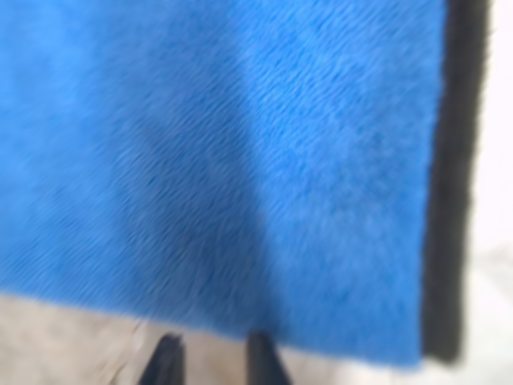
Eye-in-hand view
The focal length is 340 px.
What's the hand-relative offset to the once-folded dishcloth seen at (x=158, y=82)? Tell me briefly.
Estimate: 0.019 meters left, 0.059 meters up and 0.045 meters forward.
